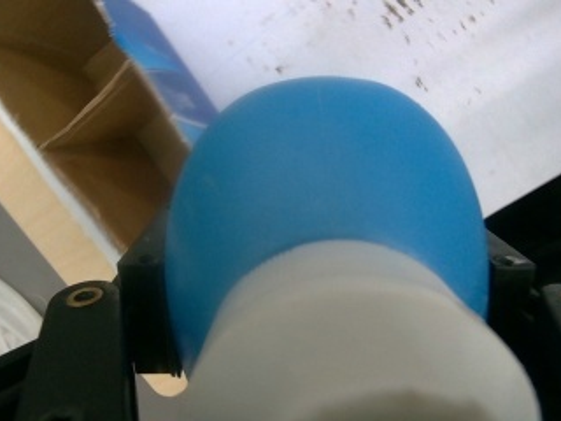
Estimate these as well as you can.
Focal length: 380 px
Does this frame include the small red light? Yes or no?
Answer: No.
Point to an open box.
Answer: 63,113
Is the white sheet located at 511,86 out past 500mm from the camera? Yes or no?
Answer: No.
